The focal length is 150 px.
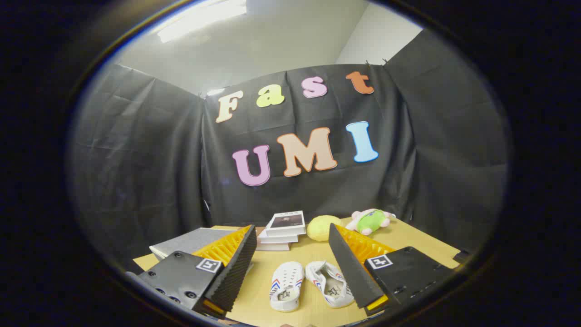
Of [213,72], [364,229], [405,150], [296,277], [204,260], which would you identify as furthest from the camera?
[213,72]

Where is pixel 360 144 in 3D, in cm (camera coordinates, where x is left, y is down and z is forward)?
(-47.6, -20.8, 98.6)

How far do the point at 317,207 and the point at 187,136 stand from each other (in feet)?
4.034

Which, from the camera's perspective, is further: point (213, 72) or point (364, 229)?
point (213, 72)

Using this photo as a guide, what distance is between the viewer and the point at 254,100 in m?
1.129

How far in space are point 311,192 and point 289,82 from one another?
1.080 meters

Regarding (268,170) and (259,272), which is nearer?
(259,272)

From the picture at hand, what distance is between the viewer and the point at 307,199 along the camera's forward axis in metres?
1.052

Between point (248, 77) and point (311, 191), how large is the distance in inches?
56.15

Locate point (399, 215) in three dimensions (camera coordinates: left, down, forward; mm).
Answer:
(-803, 400, 880)

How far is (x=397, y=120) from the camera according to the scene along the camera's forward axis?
906 millimetres

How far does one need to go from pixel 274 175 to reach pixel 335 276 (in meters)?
0.876

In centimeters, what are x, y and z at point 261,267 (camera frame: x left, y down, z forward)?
(12.5, 42.3, 43.1)

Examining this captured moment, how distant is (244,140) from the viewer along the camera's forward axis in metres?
1.125

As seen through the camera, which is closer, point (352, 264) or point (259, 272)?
point (352, 264)

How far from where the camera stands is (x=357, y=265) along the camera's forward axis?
6.8 centimetres

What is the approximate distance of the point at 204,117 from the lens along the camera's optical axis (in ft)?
3.748

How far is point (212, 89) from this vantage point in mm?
1207

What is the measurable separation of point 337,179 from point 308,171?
21.3 cm

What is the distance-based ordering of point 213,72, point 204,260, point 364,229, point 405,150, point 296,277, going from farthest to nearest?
point 213,72, point 405,150, point 364,229, point 296,277, point 204,260

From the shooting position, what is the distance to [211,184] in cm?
108.2

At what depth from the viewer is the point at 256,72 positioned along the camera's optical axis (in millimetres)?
1183

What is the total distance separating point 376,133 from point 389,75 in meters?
0.789
